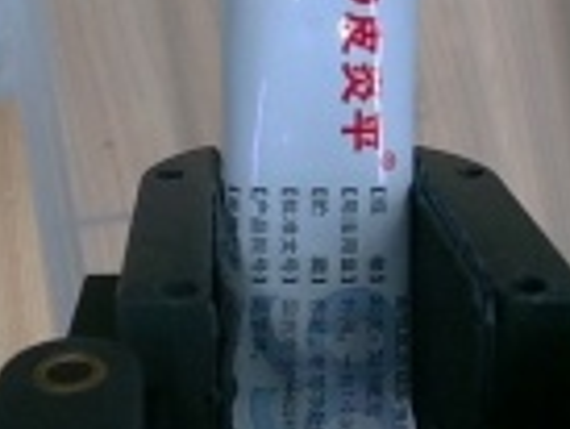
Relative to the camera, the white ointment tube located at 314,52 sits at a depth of 9.2 cm.
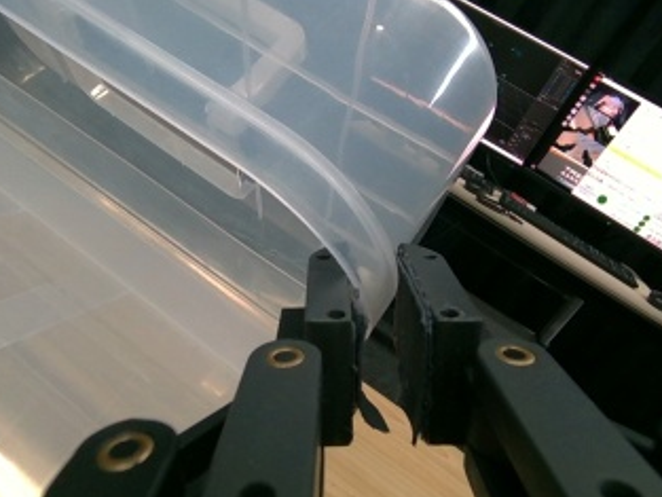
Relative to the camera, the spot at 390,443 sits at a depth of 41.0 cm.
